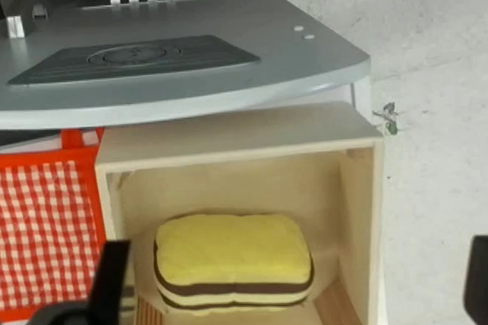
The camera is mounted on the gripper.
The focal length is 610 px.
direction to move the red checked pot holder @ x=8, y=219 to reach the box @ x=288, y=149, left or right: right
The way the box @ x=288, y=149 must go, vertically in the frame, to land at the red checked pot holder @ x=8, y=219 is down.
The vertical direction in the picture that takes the box @ x=288, y=149 to the yellow oblong plush toy is down.
The red checked pot holder @ x=8, y=219, when compared with the yellow oblong plush toy in the photo, sits on the left.
